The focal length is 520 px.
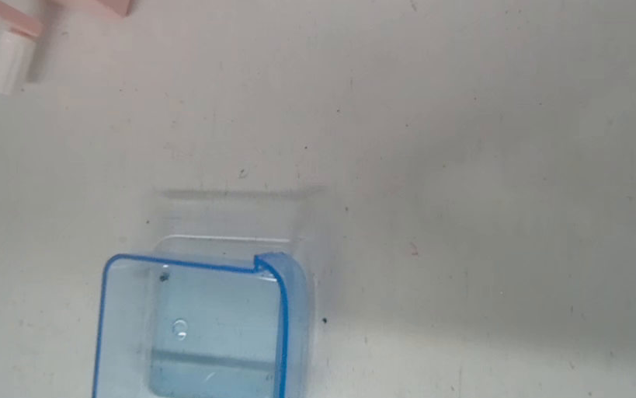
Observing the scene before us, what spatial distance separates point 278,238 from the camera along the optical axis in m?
0.170

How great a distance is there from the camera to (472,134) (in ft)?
0.544

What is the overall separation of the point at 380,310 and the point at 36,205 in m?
0.123

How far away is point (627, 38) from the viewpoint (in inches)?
6.39

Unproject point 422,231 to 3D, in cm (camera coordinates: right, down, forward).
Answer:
(3.1, 0.8, 16.7)

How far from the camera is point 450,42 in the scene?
16.6cm

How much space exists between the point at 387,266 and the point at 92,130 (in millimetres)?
109

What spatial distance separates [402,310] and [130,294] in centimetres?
8.9

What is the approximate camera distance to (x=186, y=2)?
17.3cm

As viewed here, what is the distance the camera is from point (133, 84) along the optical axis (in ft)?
0.573

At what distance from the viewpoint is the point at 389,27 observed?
0.551ft

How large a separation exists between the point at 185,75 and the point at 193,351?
86 mm

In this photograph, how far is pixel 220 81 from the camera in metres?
0.172

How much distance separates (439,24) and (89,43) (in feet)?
0.396

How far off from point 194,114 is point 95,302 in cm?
6.9

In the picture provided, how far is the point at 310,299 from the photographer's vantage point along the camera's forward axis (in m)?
0.169

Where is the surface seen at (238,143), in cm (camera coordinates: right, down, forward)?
(-2.7, -1.8, 17.2)

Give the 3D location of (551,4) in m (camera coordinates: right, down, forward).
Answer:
(0.070, -0.056, 0.164)
